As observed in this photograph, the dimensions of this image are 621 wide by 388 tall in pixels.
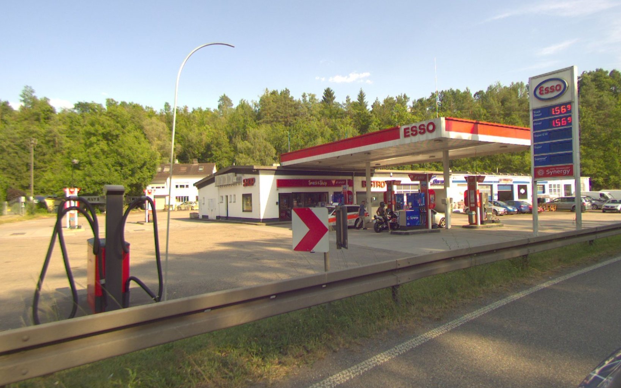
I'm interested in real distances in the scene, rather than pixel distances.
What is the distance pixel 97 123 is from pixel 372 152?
50.3 metres

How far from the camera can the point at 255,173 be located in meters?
29.5

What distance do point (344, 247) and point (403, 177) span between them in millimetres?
24237

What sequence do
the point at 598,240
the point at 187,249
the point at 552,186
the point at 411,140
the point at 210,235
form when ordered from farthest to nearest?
1. the point at 552,186
2. the point at 210,235
3. the point at 411,140
4. the point at 187,249
5. the point at 598,240

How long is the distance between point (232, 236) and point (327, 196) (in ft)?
46.2

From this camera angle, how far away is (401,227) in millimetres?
20719

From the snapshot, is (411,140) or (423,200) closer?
(411,140)

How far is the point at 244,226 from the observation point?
2709 cm

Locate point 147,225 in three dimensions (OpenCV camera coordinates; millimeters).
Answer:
(-14405, 2640, 32937)

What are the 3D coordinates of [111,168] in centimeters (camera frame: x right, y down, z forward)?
(-3079, -375, 5746)

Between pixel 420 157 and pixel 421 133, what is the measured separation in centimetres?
1162

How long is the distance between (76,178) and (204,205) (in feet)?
86.3

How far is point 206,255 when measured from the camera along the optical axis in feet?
42.8

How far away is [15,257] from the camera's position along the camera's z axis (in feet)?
43.9

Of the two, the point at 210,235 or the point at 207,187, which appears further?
the point at 207,187

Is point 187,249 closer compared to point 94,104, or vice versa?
point 187,249

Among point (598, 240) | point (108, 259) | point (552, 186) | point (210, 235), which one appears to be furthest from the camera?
point (552, 186)

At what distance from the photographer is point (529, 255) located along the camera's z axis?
8.75 m

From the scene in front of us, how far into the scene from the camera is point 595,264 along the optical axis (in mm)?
7786

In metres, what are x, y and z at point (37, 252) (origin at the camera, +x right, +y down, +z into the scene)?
(-10.94, 2.24, 14.84)

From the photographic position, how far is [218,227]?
2685 cm

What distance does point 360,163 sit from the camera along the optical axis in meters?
32.6

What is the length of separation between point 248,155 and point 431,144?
199ft
